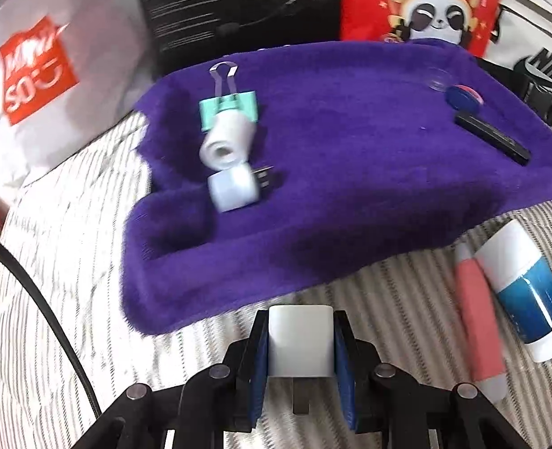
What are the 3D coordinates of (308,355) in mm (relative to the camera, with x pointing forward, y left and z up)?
(97, -12, -50)

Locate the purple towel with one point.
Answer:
(349, 188)

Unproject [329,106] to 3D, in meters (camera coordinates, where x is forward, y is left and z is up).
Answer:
(0.212, -0.043, 0.099)

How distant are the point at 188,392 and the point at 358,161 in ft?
0.531

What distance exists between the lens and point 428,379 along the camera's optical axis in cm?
10.1

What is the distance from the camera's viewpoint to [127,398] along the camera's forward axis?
61 millimetres

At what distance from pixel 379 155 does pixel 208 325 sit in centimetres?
15.0

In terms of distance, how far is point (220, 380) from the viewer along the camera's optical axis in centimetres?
7.2

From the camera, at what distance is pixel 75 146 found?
0.747 feet

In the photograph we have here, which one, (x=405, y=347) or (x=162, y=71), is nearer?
(x=405, y=347)

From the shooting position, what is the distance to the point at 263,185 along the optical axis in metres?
0.158

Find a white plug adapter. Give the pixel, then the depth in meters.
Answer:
(301, 339), 0.100 meters

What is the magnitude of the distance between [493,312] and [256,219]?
139 millimetres

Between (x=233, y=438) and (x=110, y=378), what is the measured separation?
0.254ft

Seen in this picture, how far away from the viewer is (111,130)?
0.812 ft

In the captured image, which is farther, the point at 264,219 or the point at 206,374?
the point at 264,219

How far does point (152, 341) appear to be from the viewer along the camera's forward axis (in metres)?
0.127

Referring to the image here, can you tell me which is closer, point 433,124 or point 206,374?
point 206,374

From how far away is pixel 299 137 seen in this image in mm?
191
